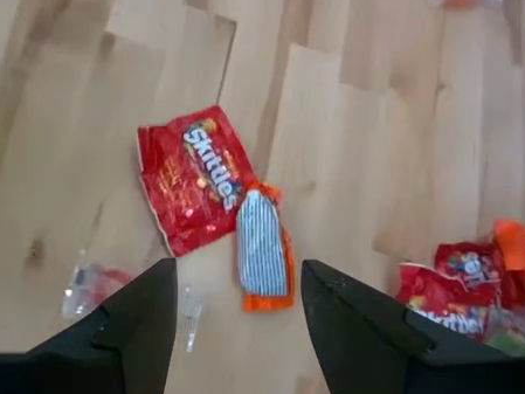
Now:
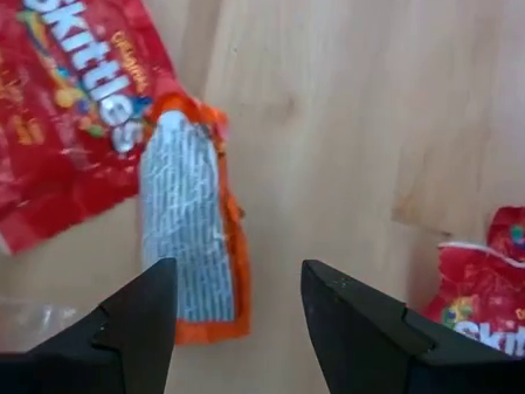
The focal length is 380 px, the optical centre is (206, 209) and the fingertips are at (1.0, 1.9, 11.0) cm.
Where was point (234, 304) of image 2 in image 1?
[286, 287]
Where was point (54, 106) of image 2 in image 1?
[196, 187]
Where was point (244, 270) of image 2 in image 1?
[292, 268]
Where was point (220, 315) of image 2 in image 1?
[279, 292]
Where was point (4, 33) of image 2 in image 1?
[176, 153]
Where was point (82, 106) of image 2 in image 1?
[209, 187]
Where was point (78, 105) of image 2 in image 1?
[208, 186]
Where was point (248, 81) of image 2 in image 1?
[289, 173]
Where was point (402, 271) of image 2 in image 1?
[380, 281]
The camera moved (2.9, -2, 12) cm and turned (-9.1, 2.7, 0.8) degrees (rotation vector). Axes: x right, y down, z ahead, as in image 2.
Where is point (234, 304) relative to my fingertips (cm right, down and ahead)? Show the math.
Match in image 1: (286, 287)
Lens distortion: small
Corrected for the turn = (286, 287) rotated by (9.1, -2.7, -0.8) degrees = (267, 224)
Disparity in y = 224 - 304 = -80 px
Pixels from centre = 224 - 209 = 15 px
Depth = (focal length * move down - pixels from centre * move ahead) / disparity = (380 * (-2) - 15 * 12) / (-80) = (-760 - 180) / (-80) = -940 / (-80) = 11.8 cm
Right of the camera = (x - centre x) * depth / focal length = (234 - 206) * 11.8 / 380 = 0.9 cm
Down from the camera = (y - centre y) * depth / focal length = (304 - 209) * 11.8 / 380 = 3.0 cm
Offset = (right, down, depth) - fingertips = (0.9, 3.0, 11.8) - (1.0, 1.9, 11.0) = (-0.1, 1.1, 0.8) cm
Between the fingers? maybe
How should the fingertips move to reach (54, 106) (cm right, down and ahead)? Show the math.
Match in image 1: (196, 187)
Lens distortion: small
Corrected for the turn = (196, 187) rotated by (9.1, -2.7, -0.8) degrees = (177, 125)
Disparity in x = 177 - 54 = 123 px
Pixels from centre = 177 - 206 = -29 px
Depth = (focal length * move right - pixels from centre * move ahead) / disparity = (380 * 2.9 - (-29) * 12) / 123 = (1102 - (-348)) / 123 = 1450 / 123 = 11.8 cm
Right of the camera = (x - centre x) * depth / focal length = (54 - 206) * 11.8 / 380 = -4.7 cm
Down from the camera = (y - centre y) * depth / focal length = (106 - 209) * 11.8 / 380 = -3.2 cm
Offset = (right, down, depth) - fingertips = (-4.7, -3.2, 11.8) - (1.0, 1.9, 11.0) = (-5.7, -5.1, 0.8) cm
Between the fingers? no
